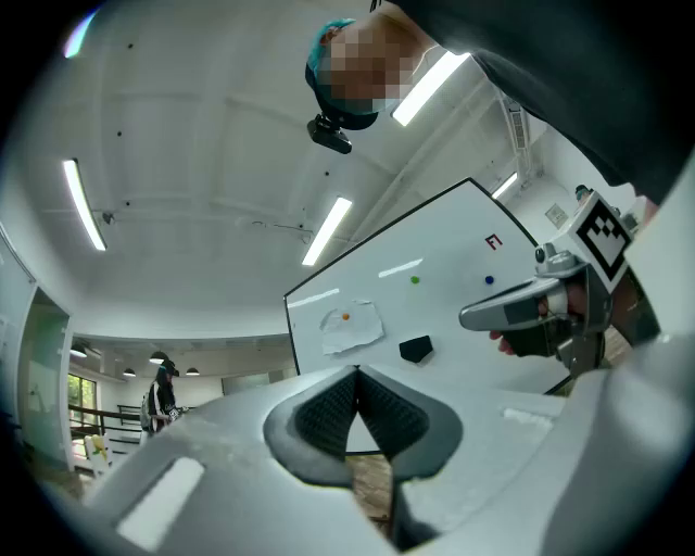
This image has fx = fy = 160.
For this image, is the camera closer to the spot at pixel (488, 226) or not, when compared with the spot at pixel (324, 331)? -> yes
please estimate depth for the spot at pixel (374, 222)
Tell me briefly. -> 3.10 metres, roughly.
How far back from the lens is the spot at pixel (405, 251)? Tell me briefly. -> 0.65 metres.
